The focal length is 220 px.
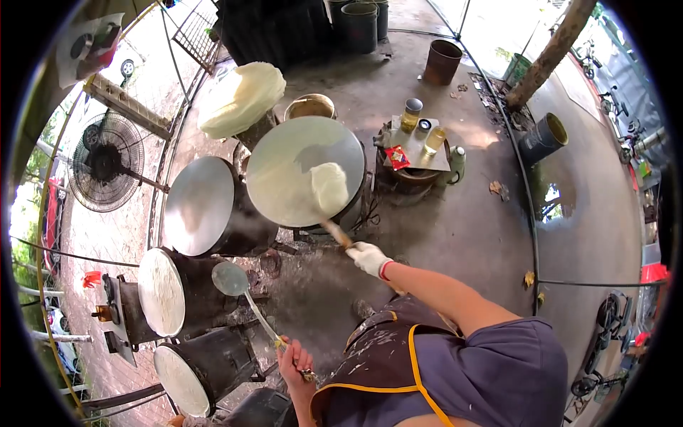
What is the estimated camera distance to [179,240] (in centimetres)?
66.5

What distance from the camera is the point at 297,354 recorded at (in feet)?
1.20

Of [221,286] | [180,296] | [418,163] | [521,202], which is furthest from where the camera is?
[521,202]

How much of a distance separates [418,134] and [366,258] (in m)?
0.78

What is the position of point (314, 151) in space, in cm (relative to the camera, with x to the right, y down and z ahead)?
(-9.3, -21.1, 67.6)

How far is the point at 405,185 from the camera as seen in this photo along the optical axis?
1099mm

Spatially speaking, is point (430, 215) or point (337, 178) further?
point (430, 215)

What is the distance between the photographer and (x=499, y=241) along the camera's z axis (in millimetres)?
1399

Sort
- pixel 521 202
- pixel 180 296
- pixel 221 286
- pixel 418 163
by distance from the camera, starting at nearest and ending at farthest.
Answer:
pixel 221 286 → pixel 180 296 → pixel 418 163 → pixel 521 202

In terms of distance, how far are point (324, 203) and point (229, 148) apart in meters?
1.55

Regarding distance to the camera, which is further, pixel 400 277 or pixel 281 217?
pixel 281 217

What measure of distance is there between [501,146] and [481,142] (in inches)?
8.79

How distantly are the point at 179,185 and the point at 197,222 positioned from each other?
203 millimetres

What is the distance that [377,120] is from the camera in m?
1.64

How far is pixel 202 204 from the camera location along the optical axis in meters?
0.66

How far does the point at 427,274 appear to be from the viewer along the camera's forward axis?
412mm

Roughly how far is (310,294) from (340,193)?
97.6cm

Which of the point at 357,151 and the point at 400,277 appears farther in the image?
the point at 357,151

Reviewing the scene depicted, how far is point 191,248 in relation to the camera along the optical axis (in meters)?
0.65

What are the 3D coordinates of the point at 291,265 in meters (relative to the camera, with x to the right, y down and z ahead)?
(-0.351, 0.328, 1.429)

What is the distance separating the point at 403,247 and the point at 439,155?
67.7cm

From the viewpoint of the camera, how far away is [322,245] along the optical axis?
1.45 meters

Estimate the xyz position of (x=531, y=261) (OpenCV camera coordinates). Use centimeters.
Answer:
(164.8, 39.1, 135.7)
